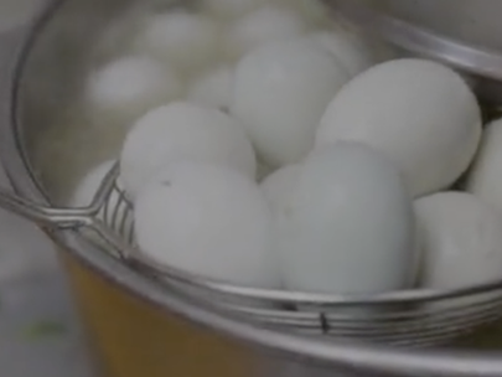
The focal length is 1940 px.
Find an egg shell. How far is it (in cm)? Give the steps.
Location: (409, 120)
Edge pixels: (336, 96), (477, 143)
Size in the image = √((477 - 336)² + (143 - 96)²) = 149 px
Physical size ≈ 5.0 cm
Distance from the camera = focal length · physical size / size in the image = 1940 · 5.0 / 149 = 65.1 cm
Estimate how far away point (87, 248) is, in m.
0.614
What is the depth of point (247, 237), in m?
0.631
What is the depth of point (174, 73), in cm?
75.9
